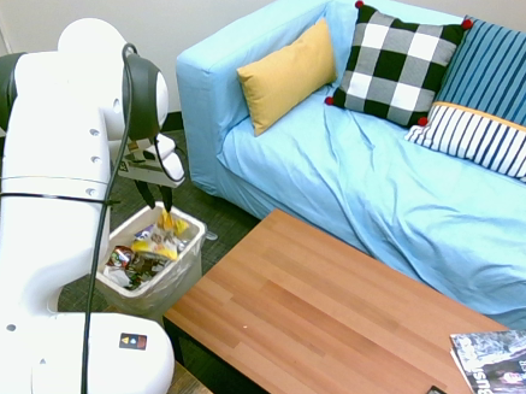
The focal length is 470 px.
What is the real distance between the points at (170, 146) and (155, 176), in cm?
9.0
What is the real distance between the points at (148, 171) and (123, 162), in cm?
8.2
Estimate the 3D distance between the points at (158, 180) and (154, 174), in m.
0.017
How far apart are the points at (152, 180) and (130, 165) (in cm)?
6.8
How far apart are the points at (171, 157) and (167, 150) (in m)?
0.023
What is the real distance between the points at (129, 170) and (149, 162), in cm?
10.6
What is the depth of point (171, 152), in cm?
108.4
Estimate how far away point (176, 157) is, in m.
1.098
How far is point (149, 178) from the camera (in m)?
1.151
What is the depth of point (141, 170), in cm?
114.8
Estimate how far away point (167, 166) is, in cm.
107.8
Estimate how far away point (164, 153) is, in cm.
106.7
